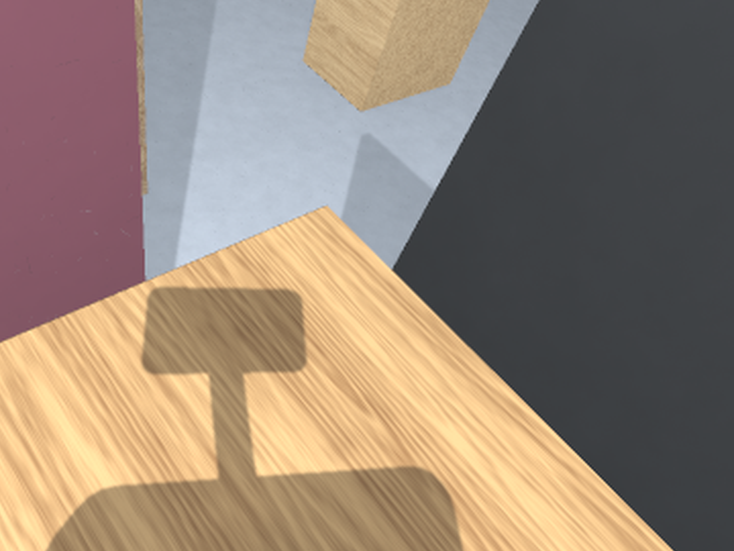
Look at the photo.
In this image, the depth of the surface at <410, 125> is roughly 202 cm.
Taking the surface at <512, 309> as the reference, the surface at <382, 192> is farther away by 124 cm.
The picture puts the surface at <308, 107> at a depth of 190 cm.
